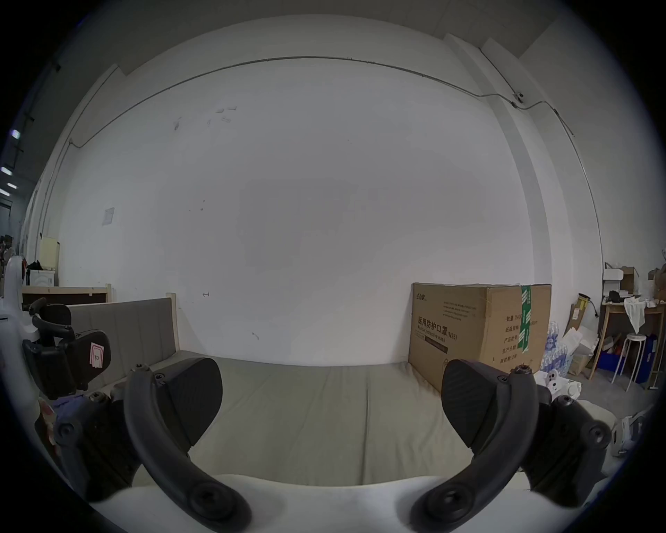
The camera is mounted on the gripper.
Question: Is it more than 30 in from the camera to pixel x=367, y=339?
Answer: Yes.

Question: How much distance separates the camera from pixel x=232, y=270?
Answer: 105.6 cm from the camera.

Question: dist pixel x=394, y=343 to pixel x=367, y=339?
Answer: That's roughly 17.4 cm.

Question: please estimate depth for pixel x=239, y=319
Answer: 104.2 cm, roughly.

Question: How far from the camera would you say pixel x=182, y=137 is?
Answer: Depth: 108.5 cm.

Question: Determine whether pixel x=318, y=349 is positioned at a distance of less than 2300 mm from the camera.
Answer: Yes.

